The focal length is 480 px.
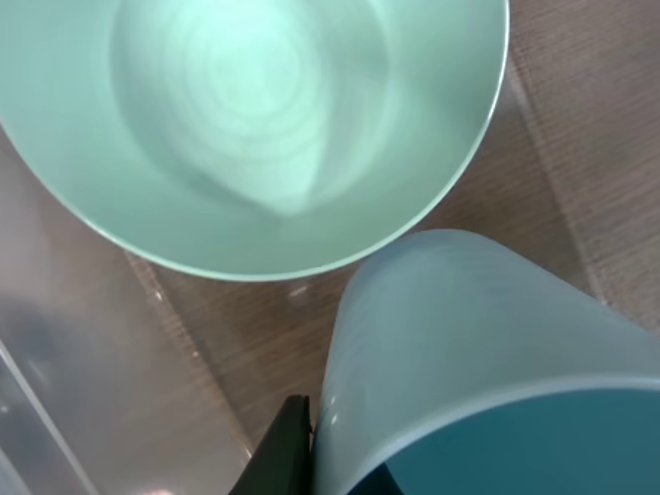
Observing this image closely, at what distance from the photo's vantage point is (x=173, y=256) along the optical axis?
0.122 metres

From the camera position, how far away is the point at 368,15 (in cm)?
15.8

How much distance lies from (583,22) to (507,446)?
164 millimetres

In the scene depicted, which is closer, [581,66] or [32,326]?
[32,326]

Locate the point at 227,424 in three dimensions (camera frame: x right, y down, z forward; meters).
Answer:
(-0.040, 0.068, 0.181)

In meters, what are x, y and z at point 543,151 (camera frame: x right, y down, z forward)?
(0.086, -0.039, 0.191)

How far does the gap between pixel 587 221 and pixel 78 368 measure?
0.683 feet

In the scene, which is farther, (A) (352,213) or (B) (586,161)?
(B) (586,161)

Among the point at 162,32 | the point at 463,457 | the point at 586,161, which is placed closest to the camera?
the point at 463,457

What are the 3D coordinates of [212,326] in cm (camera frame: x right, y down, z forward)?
(-4.4, 2.9, 17.6)

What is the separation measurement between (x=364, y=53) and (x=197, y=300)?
10.5cm

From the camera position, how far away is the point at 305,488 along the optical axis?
0.070 meters

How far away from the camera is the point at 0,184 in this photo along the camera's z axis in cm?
16.0

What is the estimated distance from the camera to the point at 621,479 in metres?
0.112

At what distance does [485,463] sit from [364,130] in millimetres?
109

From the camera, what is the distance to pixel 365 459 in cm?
6.6

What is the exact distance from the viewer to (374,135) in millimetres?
160

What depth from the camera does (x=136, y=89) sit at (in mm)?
150

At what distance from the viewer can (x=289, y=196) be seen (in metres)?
0.165

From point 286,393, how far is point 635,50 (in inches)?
7.77

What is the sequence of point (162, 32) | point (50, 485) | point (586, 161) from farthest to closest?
point (586, 161) → point (50, 485) → point (162, 32)

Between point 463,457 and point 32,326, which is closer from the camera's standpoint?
point 463,457
